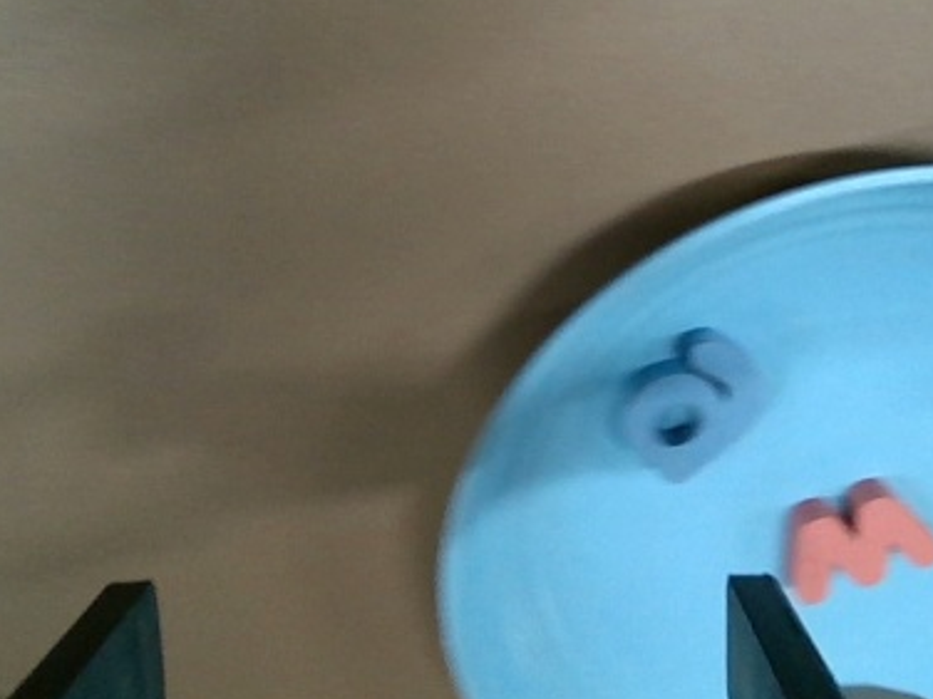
Relative to the red letter located at (857, 539), the gripper is on the left.
the way the blue letter located at (683, 402) has to move sideways to be horizontally centred in the shot: left.
Along the image's vertical axis, the red letter located at (857, 539) is displaced from the blue letter located at (683, 402) in this direction: down.
